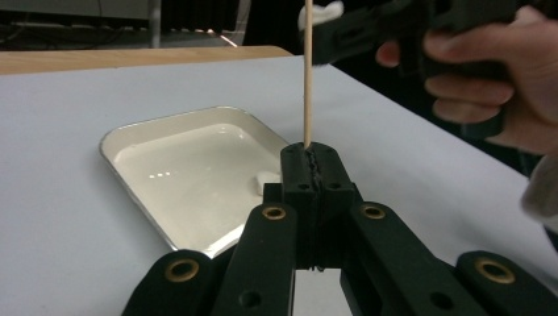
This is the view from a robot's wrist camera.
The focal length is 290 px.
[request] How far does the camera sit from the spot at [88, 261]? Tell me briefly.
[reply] 166mm, roughly.
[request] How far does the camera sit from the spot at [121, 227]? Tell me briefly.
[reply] 188mm, roughly.
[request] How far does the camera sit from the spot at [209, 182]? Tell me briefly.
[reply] 241mm, roughly.
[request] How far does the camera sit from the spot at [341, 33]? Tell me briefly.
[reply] 168mm, roughly.
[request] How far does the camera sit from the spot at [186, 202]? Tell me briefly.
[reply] 218mm, roughly.
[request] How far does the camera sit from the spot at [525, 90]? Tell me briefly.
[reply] 171mm, roughly.
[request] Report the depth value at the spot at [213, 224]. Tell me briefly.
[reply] Looks like 208mm.
